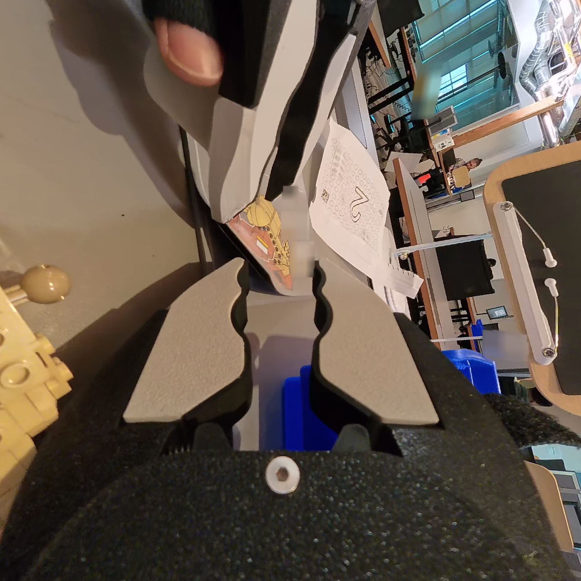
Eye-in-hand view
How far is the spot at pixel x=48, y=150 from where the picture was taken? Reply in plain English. Along the camera's viewing axis, the spot at pixel x=48, y=150 is 0.098 m out.
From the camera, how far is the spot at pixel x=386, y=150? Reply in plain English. Measured from the camera, the spot at pixel x=386, y=150 is 4.698 m away.
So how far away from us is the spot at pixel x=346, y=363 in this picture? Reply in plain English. Seen from the camera, the spot at pixel x=346, y=363 lies at a depth of 0.077 m.
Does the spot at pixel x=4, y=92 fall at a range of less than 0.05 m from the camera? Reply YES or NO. NO
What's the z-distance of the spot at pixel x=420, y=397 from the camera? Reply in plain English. Along the camera's viewing axis, the spot at pixel x=420, y=397 is 0.069 m out.
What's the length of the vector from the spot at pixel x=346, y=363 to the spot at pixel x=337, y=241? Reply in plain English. The distance from the spot at pixel x=346, y=363 to the spot at pixel x=337, y=241 is 0.231 m.
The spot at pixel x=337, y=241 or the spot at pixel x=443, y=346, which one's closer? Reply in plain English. Between the spot at pixel x=337, y=241 and the spot at pixel x=443, y=346, the nearer to the camera turns out to be the spot at pixel x=337, y=241.
